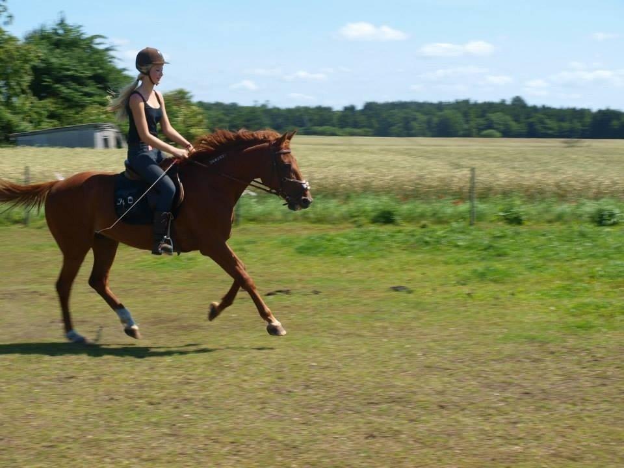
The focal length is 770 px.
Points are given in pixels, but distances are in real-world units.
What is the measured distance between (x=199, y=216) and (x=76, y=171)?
23.0 meters

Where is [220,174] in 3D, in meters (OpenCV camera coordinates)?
(-0.93, -0.61, 7.87)

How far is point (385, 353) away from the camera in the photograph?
6922 mm

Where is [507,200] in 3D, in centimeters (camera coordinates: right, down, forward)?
(523, -90, 2059)

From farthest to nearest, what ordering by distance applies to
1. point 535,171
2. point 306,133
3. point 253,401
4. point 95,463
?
point 306,133 > point 535,171 > point 253,401 > point 95,463

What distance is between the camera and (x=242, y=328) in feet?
27.0

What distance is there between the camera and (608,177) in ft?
83.8

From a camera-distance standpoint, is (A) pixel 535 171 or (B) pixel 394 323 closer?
(B) pixel 394 323

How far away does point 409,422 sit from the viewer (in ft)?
16.7

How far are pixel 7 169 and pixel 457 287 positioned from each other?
875 inches

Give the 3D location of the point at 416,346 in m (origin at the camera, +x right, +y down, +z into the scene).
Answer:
(0.98, 1.06, 7.23)

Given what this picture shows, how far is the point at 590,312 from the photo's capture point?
8758 millimetres

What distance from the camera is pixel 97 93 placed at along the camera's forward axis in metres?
61.2

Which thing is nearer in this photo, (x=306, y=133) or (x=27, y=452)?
(x=27, y=452)

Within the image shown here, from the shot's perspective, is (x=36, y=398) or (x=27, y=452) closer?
(x=27, y=452)

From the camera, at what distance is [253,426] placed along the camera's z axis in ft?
16.4

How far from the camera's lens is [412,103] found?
7438cm

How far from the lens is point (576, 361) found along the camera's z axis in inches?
261

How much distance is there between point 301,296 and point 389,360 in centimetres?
348

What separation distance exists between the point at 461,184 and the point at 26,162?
62.1 ft

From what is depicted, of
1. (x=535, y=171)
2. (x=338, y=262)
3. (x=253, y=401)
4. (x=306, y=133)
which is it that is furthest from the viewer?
(x=306, y=133)

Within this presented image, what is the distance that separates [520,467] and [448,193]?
17436 mm

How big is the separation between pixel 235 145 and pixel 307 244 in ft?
20.7
